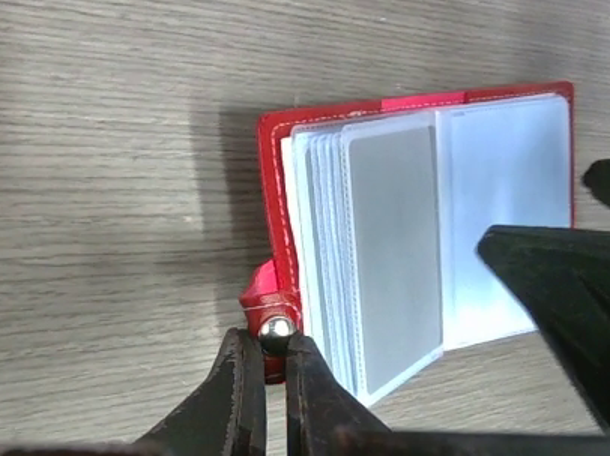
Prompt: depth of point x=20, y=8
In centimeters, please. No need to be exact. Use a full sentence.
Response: The distance between the lens and point x=20, y=8 is 16 cm.

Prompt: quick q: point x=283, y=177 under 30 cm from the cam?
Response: Yes

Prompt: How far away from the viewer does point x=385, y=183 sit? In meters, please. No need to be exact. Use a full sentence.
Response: The depth of point x=385, y=183 is 0.20 m.

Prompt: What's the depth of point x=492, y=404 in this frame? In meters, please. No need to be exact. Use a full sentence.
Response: From the viewpoint of this photo, point x=492, y=404 is 0.27 m away.

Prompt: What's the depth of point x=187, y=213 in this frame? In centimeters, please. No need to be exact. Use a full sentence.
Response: The depth of point x=187, y=213 is 19 cm.

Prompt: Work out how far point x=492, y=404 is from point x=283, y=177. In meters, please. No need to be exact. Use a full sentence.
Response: The distance separating point x=492, y=404 and point x=283, y=177 is roughly 0.17 m.

